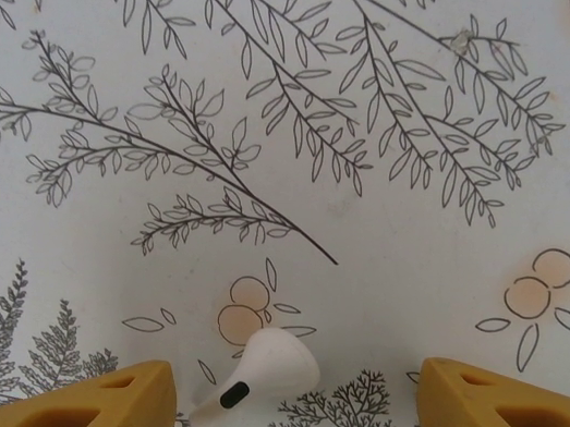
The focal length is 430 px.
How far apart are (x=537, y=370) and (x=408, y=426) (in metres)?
0.031

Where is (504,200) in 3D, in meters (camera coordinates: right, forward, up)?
(0.044, 0.086, 0.003)

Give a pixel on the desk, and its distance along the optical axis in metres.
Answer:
[380,129], 0.086 metres

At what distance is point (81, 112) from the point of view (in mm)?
91

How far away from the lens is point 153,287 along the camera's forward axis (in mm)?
95

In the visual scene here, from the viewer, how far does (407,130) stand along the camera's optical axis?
0.280 feet

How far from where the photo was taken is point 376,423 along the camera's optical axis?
9.5 cm

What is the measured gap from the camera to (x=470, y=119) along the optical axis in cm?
8.4

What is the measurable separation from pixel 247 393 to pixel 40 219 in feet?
0.194

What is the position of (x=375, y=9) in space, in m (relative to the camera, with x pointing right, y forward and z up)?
(0.017, 0.082, 0.039)

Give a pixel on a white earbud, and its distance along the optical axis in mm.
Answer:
(255,377), 92 mm

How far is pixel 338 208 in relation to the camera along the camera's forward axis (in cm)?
8.9

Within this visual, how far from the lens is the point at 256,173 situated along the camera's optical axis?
0.089 m

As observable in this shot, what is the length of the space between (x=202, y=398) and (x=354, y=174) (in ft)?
0.202

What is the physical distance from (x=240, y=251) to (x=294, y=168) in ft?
0.069

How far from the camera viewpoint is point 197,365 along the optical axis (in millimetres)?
97
